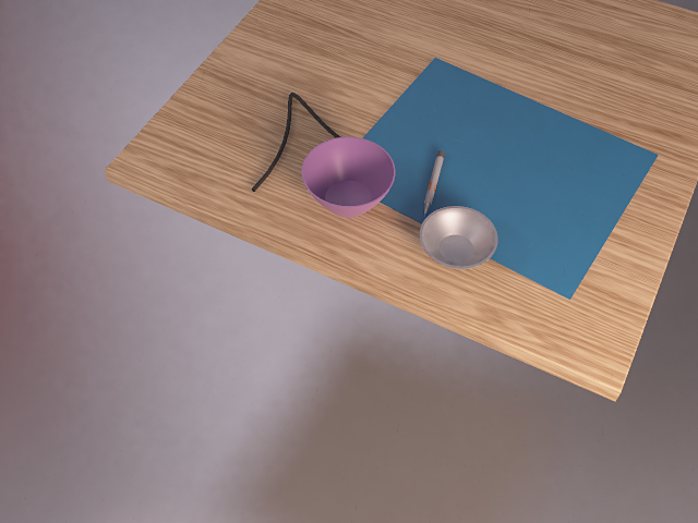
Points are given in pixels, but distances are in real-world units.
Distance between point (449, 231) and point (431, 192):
6.8 centimeters
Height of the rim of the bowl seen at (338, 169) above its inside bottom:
5.5 centimeters
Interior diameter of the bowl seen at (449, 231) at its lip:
9.3 centimeters
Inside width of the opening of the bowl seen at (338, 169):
11.8 centimeters
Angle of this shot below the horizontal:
55 degrees
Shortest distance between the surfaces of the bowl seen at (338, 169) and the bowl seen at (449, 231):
5.9 centimeters
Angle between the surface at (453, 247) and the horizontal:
0 degrees
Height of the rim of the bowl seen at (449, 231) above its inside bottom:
2.6 centimeters
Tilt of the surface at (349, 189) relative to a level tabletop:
0 degrees
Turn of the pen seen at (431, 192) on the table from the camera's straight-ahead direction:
14 degrees
